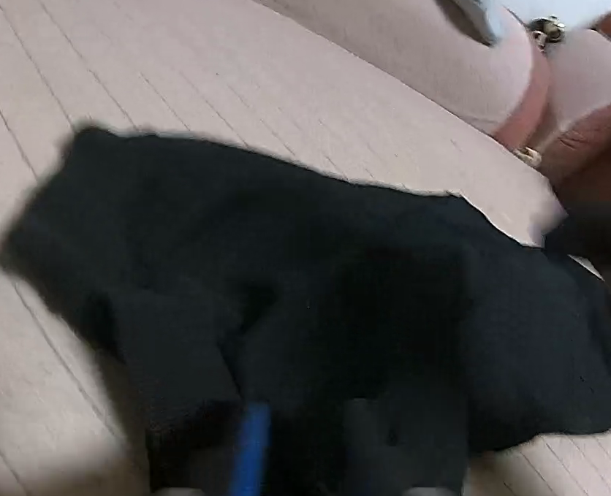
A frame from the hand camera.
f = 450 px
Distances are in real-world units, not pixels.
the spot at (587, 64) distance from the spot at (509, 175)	44 cm
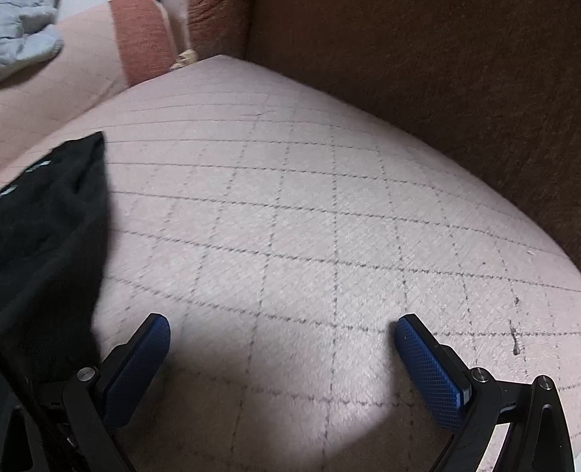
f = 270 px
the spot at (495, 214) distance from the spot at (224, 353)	21 cm
